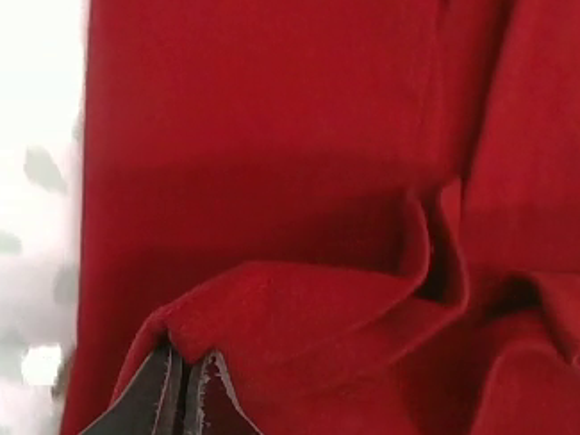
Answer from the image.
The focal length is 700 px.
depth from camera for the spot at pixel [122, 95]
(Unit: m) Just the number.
0.199
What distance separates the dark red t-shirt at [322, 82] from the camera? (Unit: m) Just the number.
0.220
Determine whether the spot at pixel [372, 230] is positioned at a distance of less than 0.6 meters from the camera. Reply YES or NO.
YES
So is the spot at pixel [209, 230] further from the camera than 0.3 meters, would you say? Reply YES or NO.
NO
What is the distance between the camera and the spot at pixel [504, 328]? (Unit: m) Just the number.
0.220
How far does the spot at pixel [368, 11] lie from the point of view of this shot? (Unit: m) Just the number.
0.222
